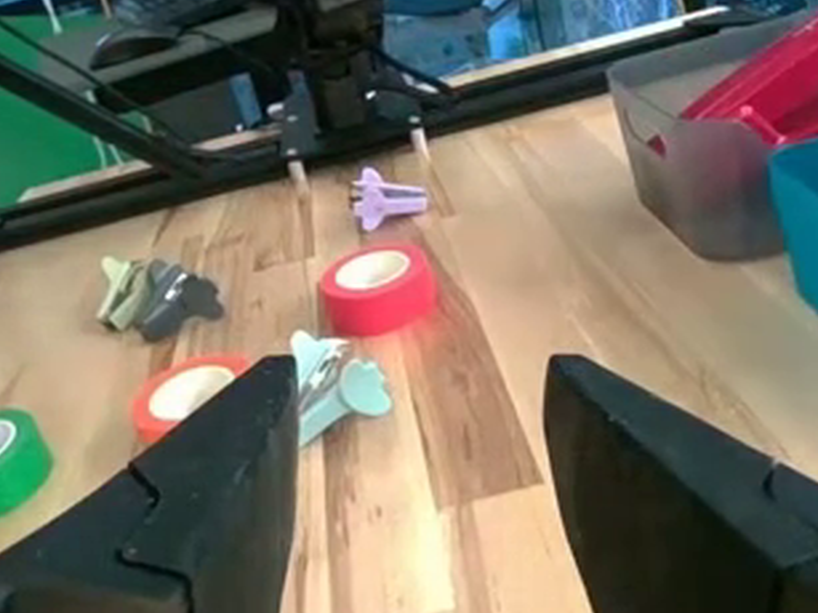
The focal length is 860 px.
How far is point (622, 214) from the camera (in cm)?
53.2
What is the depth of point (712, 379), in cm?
36.9
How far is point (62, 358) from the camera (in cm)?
54.8
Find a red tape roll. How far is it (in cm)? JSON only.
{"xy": [379, 281], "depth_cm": 49.1}
